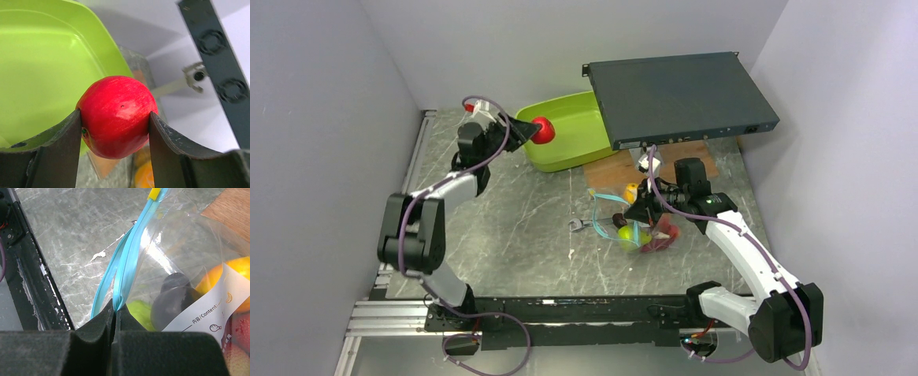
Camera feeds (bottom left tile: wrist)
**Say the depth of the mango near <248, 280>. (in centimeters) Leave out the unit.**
17.9

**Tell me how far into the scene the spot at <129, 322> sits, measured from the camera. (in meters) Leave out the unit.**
0.090

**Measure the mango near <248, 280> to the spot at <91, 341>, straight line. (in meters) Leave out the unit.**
0.196

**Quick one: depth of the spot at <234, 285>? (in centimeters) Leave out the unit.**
17.9

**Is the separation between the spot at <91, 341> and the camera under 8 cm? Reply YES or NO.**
YES

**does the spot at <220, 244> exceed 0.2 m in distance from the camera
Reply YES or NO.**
YES

